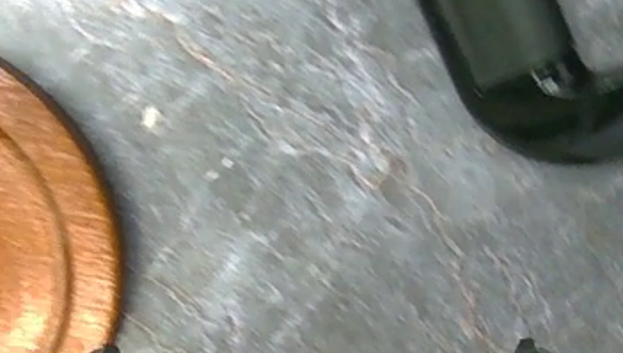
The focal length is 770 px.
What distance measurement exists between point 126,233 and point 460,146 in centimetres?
8.3

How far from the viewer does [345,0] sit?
0.18 metres

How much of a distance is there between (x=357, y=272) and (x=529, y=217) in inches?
1.77

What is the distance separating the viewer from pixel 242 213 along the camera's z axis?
0.19 m

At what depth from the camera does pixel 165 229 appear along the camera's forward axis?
0.614ft

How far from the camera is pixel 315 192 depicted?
7.37 inches

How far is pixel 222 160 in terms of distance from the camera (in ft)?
0.61

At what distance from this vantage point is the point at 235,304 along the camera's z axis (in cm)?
19.0

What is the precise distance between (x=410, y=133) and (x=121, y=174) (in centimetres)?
7.0

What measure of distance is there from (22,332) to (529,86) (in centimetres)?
12.8

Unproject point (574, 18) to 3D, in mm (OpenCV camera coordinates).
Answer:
(62, -37, 185)

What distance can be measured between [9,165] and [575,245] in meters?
0.14

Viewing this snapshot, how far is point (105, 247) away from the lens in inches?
6.94

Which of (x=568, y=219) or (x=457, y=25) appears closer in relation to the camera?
(x=457, y=25)

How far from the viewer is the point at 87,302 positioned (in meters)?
0.18

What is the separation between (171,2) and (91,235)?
0.06 m

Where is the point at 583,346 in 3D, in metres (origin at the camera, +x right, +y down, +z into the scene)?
(0.071, 0.044, 0.194)

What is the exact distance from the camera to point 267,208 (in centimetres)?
18.7

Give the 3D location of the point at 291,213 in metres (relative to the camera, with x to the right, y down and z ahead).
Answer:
(-0.005, 0.009, 0.188)
